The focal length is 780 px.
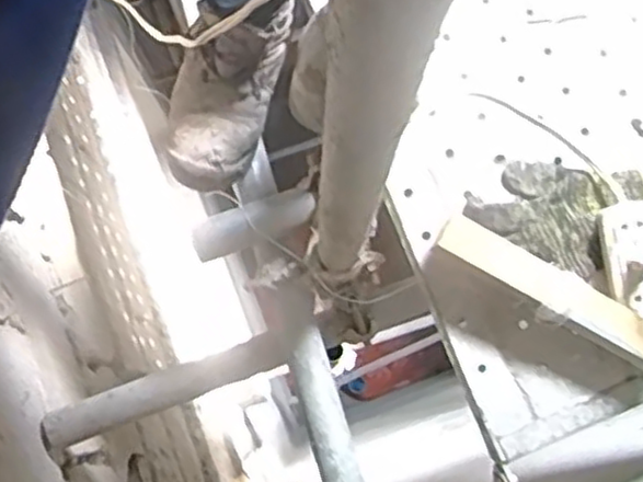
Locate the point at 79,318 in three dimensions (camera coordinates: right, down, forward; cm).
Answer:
(-38.3, 12.2, 125.5)

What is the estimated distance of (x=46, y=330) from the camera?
3.632ft

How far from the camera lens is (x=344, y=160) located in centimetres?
45.9

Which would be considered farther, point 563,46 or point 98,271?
point 98,271

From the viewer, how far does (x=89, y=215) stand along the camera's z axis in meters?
1.64

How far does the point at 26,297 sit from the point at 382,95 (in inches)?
33.52

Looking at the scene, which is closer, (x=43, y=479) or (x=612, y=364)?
(x=612, y=364)

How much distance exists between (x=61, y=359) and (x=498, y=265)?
2.242ft

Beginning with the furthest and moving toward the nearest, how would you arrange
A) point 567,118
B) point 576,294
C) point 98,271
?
point 98,271 → point 567,118 → point 576,294

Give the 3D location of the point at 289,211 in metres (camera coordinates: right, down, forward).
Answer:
(-0.035, -0.032, 0.875)

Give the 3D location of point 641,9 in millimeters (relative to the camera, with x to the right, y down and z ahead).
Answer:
(361, -262, 867)

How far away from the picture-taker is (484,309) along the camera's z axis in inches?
31.60

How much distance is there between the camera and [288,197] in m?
0.88

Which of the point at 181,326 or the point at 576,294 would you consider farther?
the point at 181,326

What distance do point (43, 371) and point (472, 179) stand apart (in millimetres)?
617

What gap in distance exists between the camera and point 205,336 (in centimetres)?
182.8

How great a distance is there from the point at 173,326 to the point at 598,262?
120.8cm

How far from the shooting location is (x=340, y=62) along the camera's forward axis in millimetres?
343

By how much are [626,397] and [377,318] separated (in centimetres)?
30.1

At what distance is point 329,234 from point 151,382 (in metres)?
0.39

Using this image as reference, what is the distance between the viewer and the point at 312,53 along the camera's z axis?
79.4 centimetres

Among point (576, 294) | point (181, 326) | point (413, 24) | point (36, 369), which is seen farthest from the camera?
point (181, 326)

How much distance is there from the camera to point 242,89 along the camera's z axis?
34.41 inches
